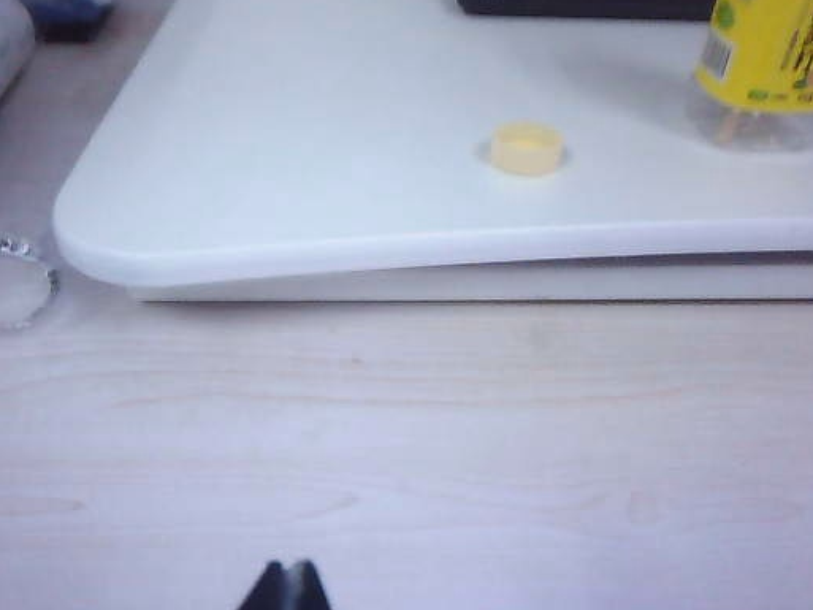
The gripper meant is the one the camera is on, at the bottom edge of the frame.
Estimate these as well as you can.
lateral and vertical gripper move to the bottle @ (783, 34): right by 19 cm, then up by 3 cm
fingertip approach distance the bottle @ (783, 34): 27 cm
